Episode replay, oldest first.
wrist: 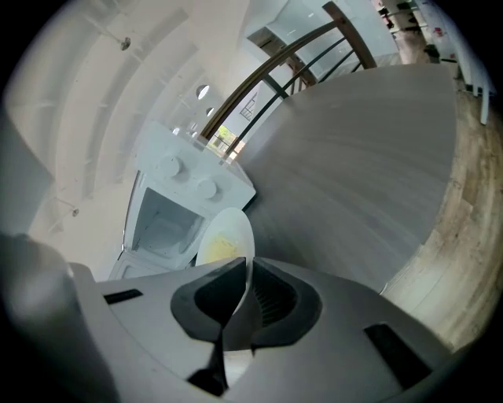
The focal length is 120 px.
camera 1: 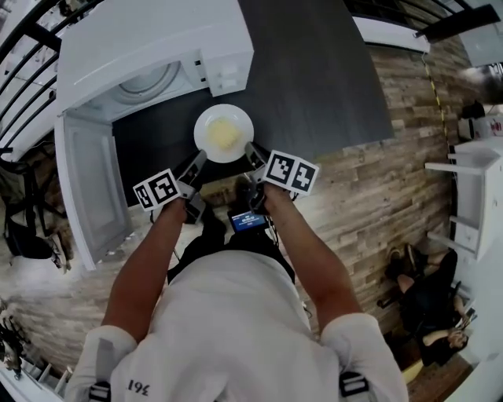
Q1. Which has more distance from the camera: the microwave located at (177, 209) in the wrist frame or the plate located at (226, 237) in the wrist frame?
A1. the microwave

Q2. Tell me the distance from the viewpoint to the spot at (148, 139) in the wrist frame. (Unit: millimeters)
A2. 160 mm

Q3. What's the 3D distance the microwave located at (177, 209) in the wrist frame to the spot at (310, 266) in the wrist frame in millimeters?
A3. 612 mm

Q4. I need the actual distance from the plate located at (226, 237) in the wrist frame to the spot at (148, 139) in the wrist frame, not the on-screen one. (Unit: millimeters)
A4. 218 mm

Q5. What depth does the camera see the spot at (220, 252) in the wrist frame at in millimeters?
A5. 159 mm

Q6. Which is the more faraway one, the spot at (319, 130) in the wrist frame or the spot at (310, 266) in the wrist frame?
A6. the spot at (319, 130) in the wrist frame

